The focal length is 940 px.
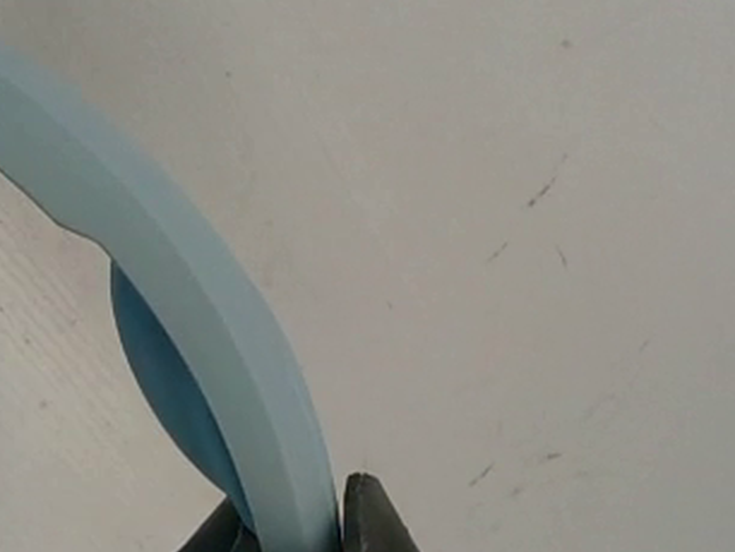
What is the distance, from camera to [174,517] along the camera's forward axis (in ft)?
1.180

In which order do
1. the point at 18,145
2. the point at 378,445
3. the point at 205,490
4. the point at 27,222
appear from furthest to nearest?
1. the point at 378,445
2. the point at 205,490
3. the point at 27,222
4. the point at 18,145

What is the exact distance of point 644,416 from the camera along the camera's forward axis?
19.39 inches

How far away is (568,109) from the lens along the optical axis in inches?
17.83

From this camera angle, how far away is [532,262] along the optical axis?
446 mm

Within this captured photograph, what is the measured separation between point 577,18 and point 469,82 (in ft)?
0.230

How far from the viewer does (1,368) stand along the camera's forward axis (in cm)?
32.5

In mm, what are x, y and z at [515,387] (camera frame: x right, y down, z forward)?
(70, 54, 445)

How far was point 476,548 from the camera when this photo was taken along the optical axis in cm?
43.9

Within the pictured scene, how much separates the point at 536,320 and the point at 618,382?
0.218ft

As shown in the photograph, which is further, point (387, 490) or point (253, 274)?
point (387, 490)

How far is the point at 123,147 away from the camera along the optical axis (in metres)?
0.116

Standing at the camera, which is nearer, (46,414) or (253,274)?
(46,414)

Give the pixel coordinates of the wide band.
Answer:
(183, 253)

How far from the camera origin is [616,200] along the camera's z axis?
1.549 feet

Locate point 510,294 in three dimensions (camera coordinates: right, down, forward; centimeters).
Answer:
(6.6, 0.9, 44.1)

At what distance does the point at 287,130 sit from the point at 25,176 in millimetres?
273

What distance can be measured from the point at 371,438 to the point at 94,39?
0.633 feet
